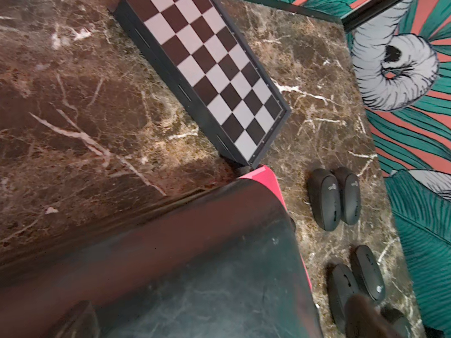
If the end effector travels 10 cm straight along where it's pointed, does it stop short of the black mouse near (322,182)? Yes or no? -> Yes.
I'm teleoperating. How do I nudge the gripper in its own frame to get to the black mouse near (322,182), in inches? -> Shift 7 in right, 6 in down and 13 in forward.
